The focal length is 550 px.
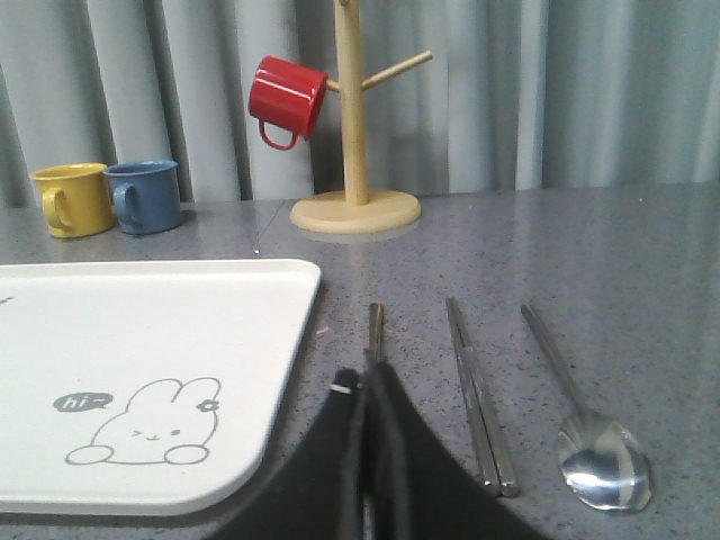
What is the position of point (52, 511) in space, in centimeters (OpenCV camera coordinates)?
(-12.1, 10.1, 22.1)

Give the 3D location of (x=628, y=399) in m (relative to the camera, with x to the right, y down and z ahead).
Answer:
(0.138, 0.073, 0.284)

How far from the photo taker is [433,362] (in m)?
0.327

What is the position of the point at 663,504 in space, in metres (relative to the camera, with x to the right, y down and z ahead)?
(0.121, 0.097, 0.219)

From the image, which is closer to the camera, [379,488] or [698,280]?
[379,488]

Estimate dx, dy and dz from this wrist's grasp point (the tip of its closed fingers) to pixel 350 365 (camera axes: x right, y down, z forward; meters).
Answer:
(-0.007, 0.032, 0.212)

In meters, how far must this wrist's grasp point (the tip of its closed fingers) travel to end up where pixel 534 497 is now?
0.146

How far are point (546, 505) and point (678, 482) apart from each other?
5.9cm

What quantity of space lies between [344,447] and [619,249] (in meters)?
0.469

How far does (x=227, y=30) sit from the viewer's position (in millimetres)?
690

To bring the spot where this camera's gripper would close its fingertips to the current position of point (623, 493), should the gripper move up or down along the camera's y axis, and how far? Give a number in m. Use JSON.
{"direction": "down", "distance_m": 0.063}

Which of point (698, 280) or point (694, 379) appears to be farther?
point (698, 280)

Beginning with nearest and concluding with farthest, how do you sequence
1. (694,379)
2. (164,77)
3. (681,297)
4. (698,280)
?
(694,379) < (681,297) < (698,280) < (164,77)

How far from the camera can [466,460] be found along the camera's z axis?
249 millimetres

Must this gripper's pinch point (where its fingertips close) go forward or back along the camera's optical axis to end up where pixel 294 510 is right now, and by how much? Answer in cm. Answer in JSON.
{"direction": "back", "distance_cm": 4.9}

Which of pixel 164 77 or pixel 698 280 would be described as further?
pixel 164 77

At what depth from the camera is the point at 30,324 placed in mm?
400

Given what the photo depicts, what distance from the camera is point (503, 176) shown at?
27.82 inches

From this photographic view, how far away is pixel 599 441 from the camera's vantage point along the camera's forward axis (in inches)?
9.98

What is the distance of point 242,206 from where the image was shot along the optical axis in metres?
0.703

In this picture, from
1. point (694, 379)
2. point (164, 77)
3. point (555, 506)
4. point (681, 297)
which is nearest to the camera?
point (555, 506)

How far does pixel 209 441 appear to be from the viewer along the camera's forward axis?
0.879 ft

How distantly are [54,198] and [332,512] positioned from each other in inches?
23.99

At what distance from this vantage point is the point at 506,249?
1.651ft

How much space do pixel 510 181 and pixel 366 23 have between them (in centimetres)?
26.2

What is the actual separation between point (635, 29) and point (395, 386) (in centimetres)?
67.0

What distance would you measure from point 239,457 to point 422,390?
10.2 centimetres
